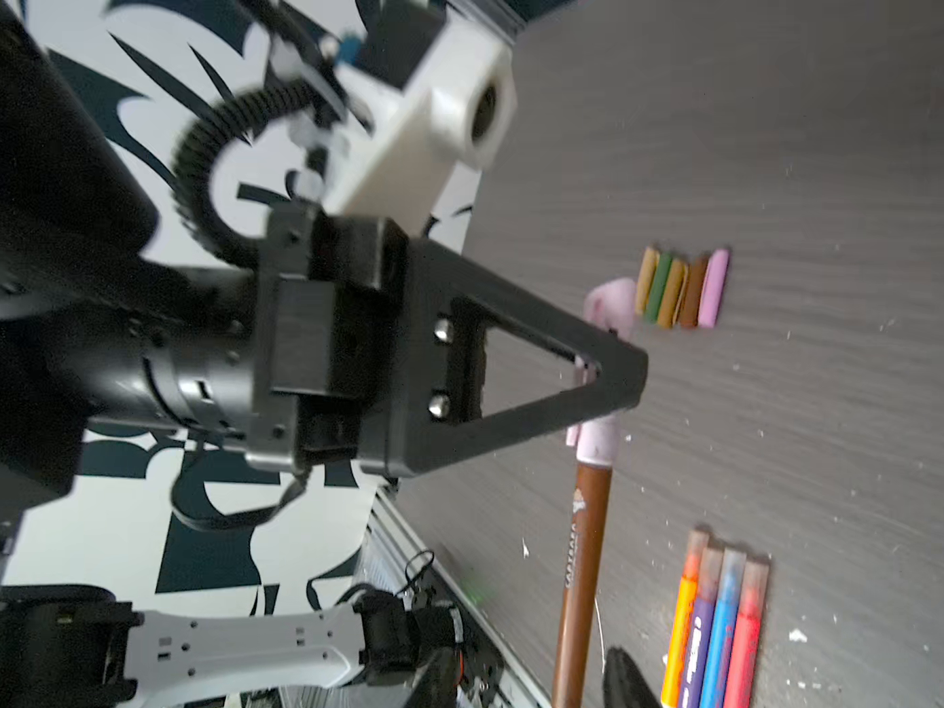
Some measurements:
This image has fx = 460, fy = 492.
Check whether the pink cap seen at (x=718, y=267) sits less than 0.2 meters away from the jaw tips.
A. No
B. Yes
A

